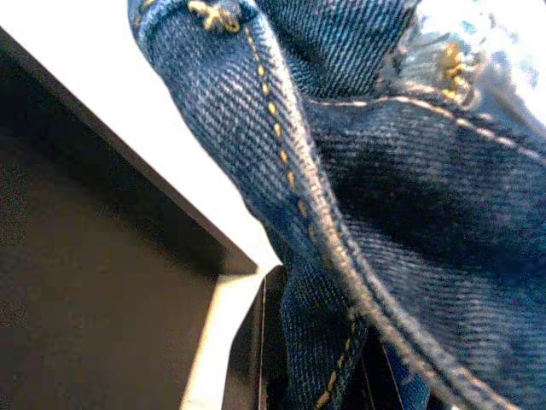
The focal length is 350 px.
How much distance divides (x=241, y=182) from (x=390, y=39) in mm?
38

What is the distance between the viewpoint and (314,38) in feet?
0.221

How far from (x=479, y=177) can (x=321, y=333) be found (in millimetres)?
40

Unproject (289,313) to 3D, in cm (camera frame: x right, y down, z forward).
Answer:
(0.3, 2.0, 6.5)

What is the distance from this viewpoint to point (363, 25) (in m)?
0.064

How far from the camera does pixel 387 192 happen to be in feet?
0.194

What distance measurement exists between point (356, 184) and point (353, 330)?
0.086 ft

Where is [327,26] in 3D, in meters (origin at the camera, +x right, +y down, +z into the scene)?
(0.010, -0.034, 0.066)

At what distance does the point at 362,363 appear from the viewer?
64mm

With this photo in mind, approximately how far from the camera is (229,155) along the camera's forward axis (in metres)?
0.061

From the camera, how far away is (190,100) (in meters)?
0.061

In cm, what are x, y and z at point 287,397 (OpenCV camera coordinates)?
(0.2, 3.5, 6.4)

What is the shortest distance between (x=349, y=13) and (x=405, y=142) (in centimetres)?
2.7

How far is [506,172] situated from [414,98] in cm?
2.3

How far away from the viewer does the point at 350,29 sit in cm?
6.5

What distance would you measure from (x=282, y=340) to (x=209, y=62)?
0.176 ft

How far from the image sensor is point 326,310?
2.48 inches

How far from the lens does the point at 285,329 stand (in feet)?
0.219
